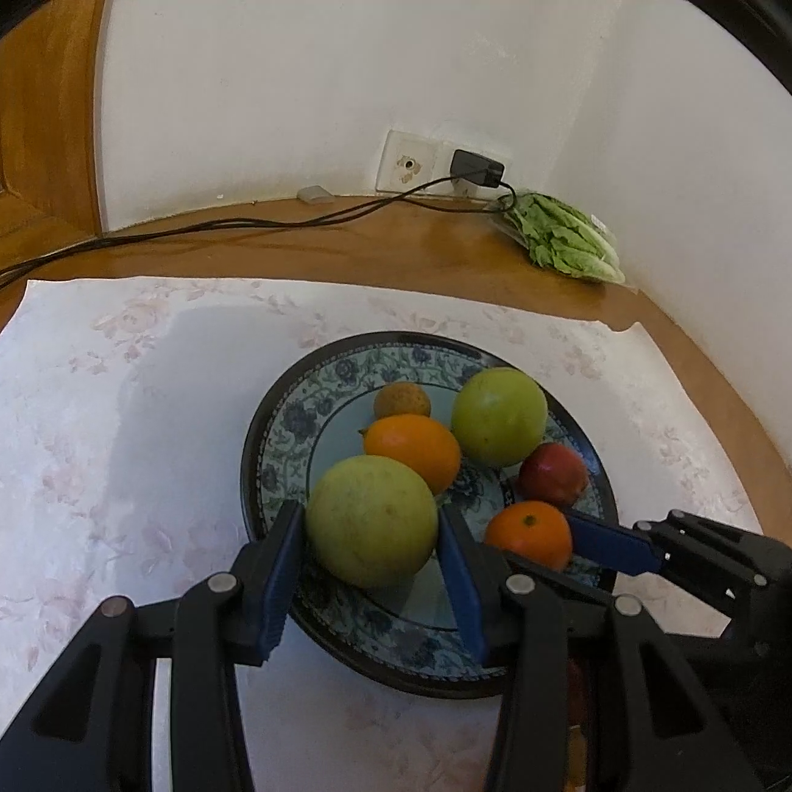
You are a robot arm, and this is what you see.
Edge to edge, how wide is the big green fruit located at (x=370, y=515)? 38 mm.
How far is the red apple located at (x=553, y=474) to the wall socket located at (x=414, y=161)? 444 mm.
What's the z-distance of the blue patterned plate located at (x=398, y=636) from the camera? 111 mm.
